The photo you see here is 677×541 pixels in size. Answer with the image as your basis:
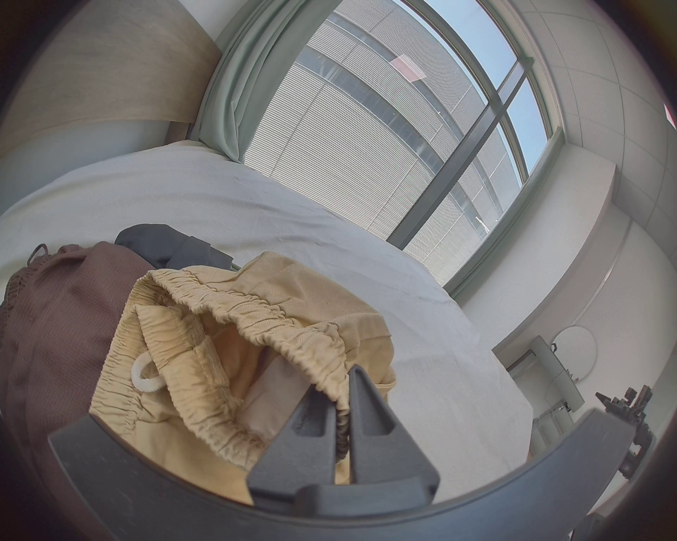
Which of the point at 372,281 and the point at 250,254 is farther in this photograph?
the point at 372,281

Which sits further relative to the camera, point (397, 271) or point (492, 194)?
point (492, 194)

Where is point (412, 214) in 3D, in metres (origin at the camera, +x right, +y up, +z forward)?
(0.615, 0.468, 1.414)

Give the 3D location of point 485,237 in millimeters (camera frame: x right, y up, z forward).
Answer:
(1626, 375, 1663)

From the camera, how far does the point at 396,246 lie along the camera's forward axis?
1484 mm

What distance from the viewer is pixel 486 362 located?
622 mm

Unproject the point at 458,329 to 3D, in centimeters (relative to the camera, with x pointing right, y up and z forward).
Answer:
(57.1, -27.6, 74.6)

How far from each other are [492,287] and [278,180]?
2247 millimetres

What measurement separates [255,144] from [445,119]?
4.445ft

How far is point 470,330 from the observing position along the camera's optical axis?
0.86m

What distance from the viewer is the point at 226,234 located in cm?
31.1

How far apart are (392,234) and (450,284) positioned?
96.7 centimetres

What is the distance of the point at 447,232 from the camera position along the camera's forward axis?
1542 mm

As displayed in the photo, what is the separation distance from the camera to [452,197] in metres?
1.32

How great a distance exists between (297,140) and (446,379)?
4.106 feet

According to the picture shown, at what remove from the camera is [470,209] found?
1.45 metres

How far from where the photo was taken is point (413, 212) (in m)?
1.41

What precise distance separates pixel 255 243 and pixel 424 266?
1.61 m

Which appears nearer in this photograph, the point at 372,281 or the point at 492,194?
the point at 372,281

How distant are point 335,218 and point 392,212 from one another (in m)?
0.68

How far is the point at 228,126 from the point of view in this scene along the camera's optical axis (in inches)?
24.69

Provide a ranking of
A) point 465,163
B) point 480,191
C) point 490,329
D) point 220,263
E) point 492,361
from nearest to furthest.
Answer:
point 220,263 < point 492,361 < point 465,163 < point 480,191 < point 490,329

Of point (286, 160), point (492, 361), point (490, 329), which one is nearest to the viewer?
point (492, 361)
